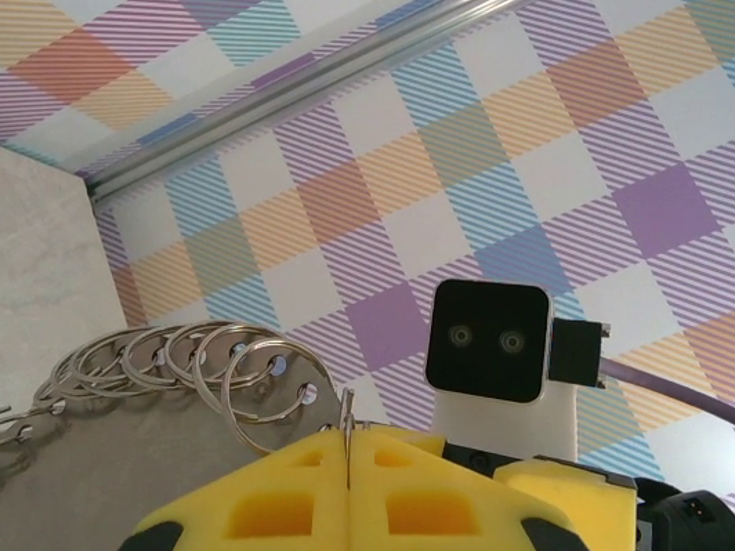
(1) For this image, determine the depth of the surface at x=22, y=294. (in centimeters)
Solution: 51.4 cm
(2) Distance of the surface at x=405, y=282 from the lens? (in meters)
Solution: 0.691 m
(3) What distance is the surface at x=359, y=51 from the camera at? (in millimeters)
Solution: 695 mm
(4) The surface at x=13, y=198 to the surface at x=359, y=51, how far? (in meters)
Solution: 0.445 m
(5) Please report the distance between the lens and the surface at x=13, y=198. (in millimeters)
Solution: 554 mm
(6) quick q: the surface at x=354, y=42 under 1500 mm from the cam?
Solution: Yes
